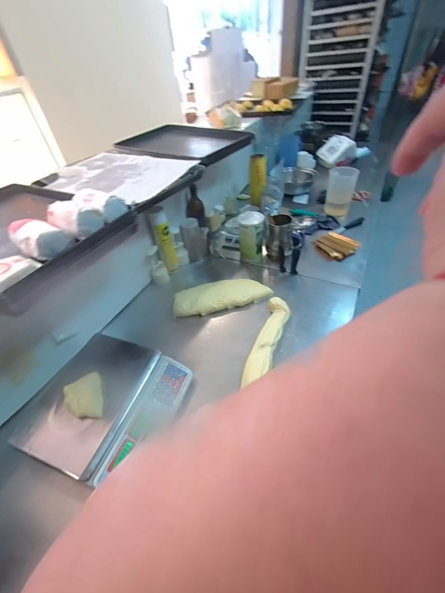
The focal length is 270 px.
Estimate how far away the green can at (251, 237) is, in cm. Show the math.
Opposite edges: (251, 211), (251, 263)
Physical size: about 23.3 cm
Size in pixels = 263 - 211 = 52 px
Distance from the camera = focal length * physical size / size in pixels = 270 * 23.3 / 52 = 121.0 cm
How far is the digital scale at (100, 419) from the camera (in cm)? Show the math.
Opposite edges: (47, 465), (160, 352)
Physical size: about 43.6 cm
Size in pixels = sqrt((160 - 47)^2 + (465 - 352)^2) = 160 px
Distance from the camera = focal length * physical size / size in pixels = 270 * 43.6 / 160 = 73.6 cm
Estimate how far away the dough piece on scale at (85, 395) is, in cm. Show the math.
Opposite edges: (93, 372), (93, 419)
Physical size: about 12.2 cm
Size in pixels = 419 - 372 = 47 px
Distance from the camera = focal length * physical size / size in pixels = 270 * 12.2 / 47 = 70.1 cm
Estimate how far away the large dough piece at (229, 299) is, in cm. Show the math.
Opposite edges: (173, 312), (269, 287)
Physical size: about 39.7 cm
Size in pixels = sqrt((269 - 173)^2 + (312 - 287)^2) = 99 px
Distance from the camera = focal length * physical size / size in pixels = 270 * 39.7 / 99 = 108.3 cm
